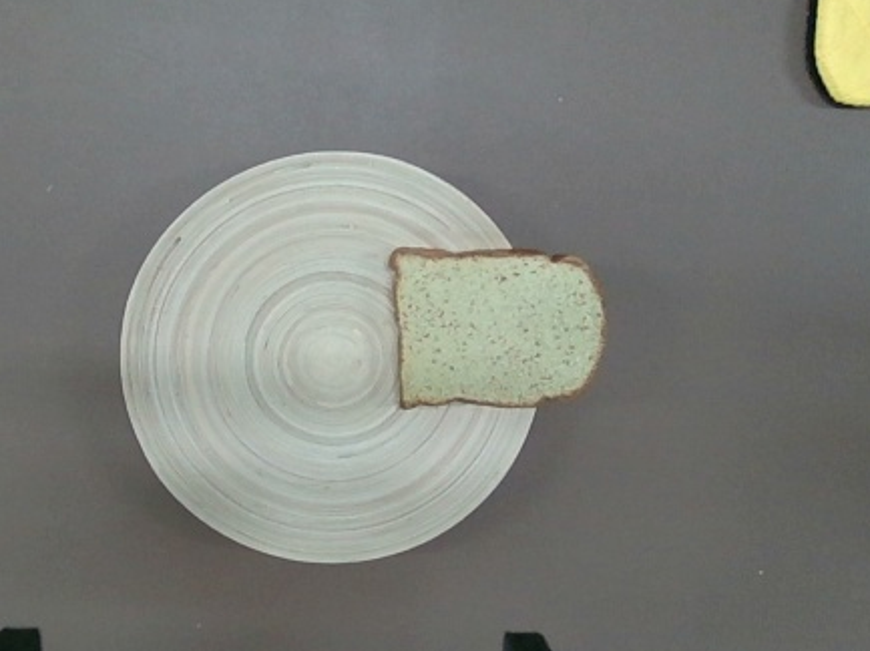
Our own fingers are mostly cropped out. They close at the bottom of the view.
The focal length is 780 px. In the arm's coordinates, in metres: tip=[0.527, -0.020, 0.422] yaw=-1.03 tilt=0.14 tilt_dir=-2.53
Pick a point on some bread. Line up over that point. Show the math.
Bread: at (501, 326)
Going straight down, the gripper lands at: (305, 311)
Error right in the picture ≈ 0.134 m
Error up in the picture ≈ -0.006 m
Picture right, in the arm's axes = (cos(yaw), sin(yaw)) = (cos(-1.03), sin(-1.03)) = (0.515, -0.857)
Picture up, in the arm's axes = (-sin(yaw), cos(yaw)) = (0.857, 0.515)
Move = error right × picture right + error up × picture up = 0.134 × (0.515, -0.857) + (-0.006) × (0.857, 0.515) = (0.064, -0.118) m
Goal = tip + move = (0.527, -0.020) + (0.064, -0.118) = (0.591, -0.138) m
Distance to move = √(0.064² + (-0.118)²) = 0.134 m
Lined up before the move (within 0.02 m)? 0.134 ≥ 0.02, so no
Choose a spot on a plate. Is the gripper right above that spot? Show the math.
Plate: at (258, 364)
Going straight down, the gripper lands at: (305, 311)
Error right in the picture ≈ -0.036 m
Error up in the picture ≈ -0.039 m
Picture right, in the arm's axes = (cos(yaw), sin(yaw)) = (cos(-1.03), sin(-1.03)) = (0.515, -0.857)
Picture up, in the arm's axes = (-sin(yaw), cos(yaw)) = (0.857, 0.515)
Move = error right × picture right + error up × picture up = -0.036 × (0.515, -0.857) + (-0.039) × (0.857, 0.515) = (-0.052, 0.011) m
Goal = tip + move = (0.527, -0.020) + (-0.052, 0.011) = (0.475, -0.009) m
Distance to move = √((-0.052)² + 0.011²) = 0.053 m
Lined up (within 0.02 m)? 0.053 ≥ 0.02, so no
